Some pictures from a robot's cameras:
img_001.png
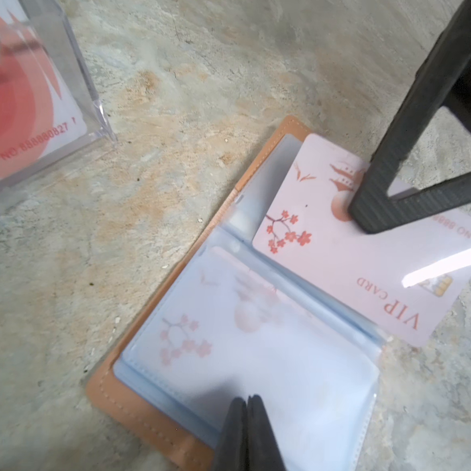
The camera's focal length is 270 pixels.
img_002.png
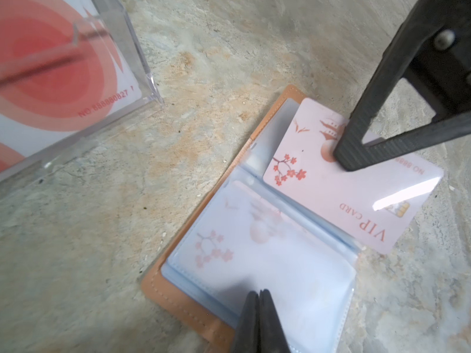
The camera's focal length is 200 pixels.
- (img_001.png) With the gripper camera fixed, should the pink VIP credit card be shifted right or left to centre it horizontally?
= left
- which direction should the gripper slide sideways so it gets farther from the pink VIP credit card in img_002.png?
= left
